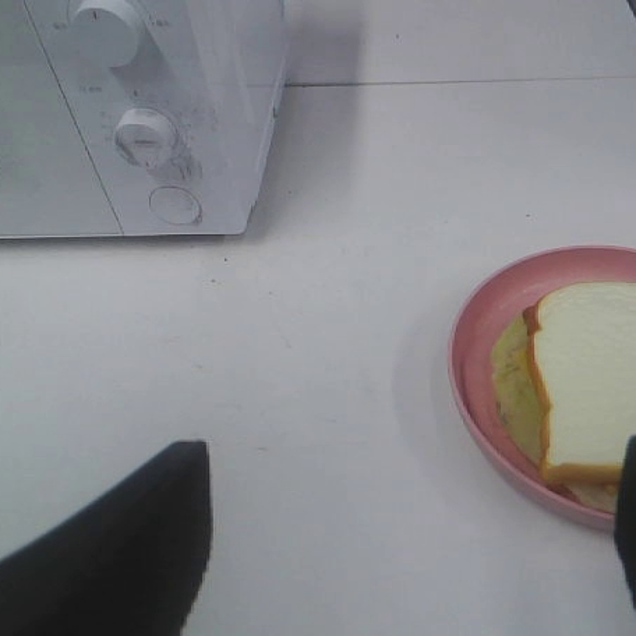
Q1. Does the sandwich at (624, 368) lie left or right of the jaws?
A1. right

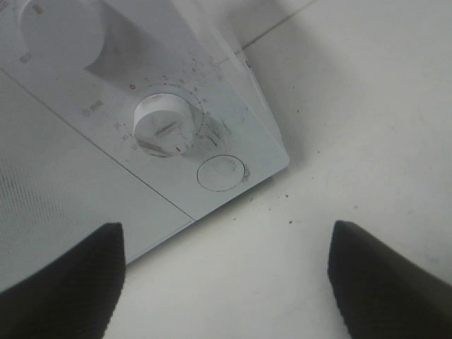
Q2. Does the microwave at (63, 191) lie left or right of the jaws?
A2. left

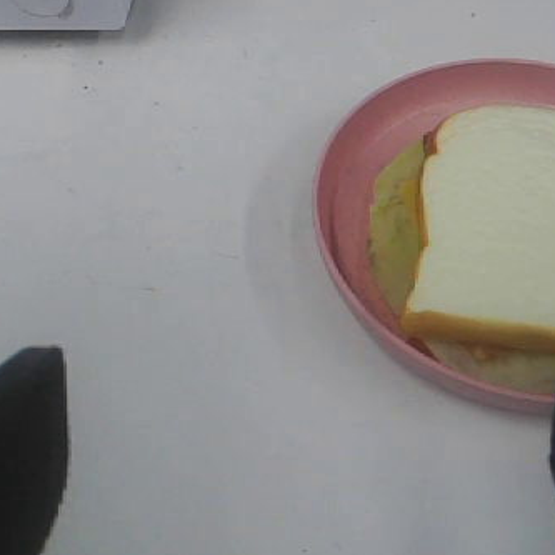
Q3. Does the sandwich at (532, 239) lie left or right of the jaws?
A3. right

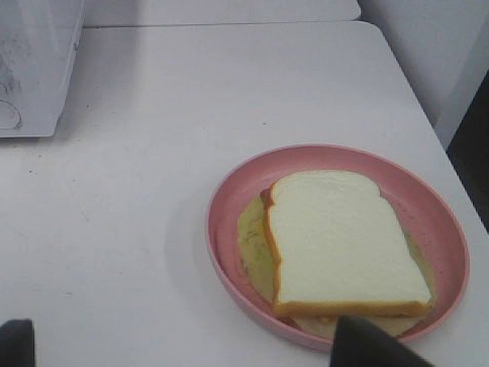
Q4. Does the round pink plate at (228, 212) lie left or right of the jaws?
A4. right

